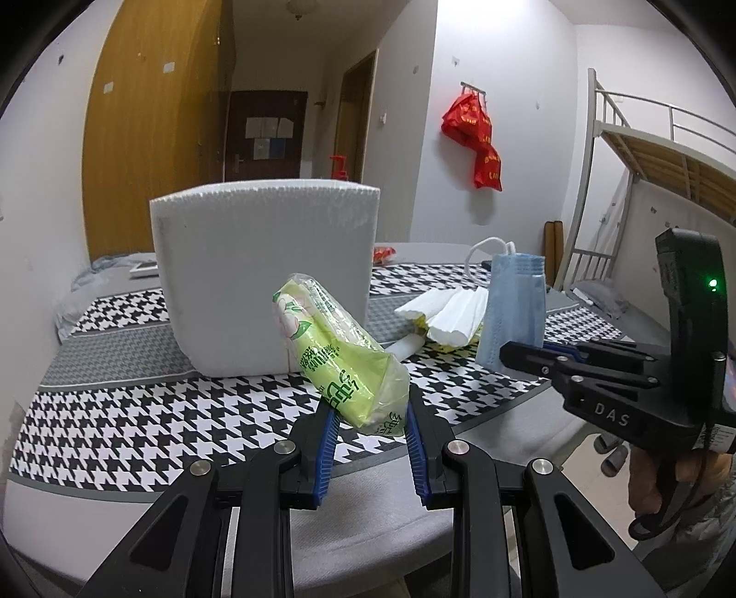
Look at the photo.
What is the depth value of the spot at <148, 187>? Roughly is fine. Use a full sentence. The camera depth at the spot at <148, 187> is 89 centimeters.
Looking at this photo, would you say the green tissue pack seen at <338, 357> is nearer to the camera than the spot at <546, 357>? Yes
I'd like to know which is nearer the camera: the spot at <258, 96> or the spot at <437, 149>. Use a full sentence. Looking at the spot at <258, 96> and the spot at <437, 149>, what sits nearer the lens is the spot at <437, 149>.
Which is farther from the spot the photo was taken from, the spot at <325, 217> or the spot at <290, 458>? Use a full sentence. Depth comparison of the spot at <325, 217> and the spot at <290, 458>: the farther is the spot at <325, 217>.
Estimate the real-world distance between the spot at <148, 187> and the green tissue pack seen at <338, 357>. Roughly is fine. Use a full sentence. The distance from the spot at <148, 187> to the green tissue pack seen at <338, 357> is 142 centimeters.
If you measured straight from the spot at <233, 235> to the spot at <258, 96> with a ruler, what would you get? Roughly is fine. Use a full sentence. The distance separating the spot at <233, 235> and the spot at <258, 96> is roughly 377 centimeters.
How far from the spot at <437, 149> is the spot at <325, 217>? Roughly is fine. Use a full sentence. A straight line from the spot at <325, 217> to the spot at <437, 149> would be 141 centimeters long.
